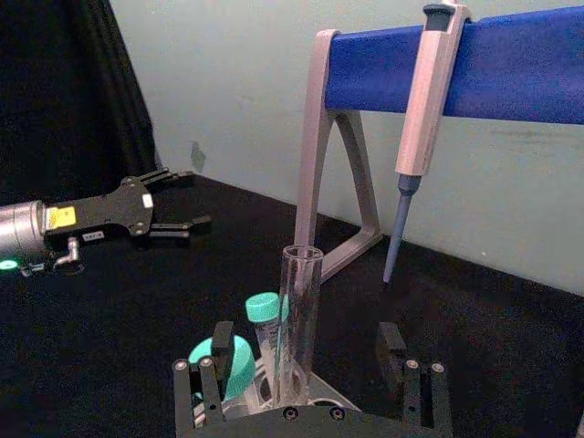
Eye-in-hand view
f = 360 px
point 342,243 z distance from camera (inches):
21
real distance point 155,332 to point 77,14 (inches):
32
distance camera to point 370,108 (inches):
13
point 155,332 vs point 77,14 closest:
point 155,332
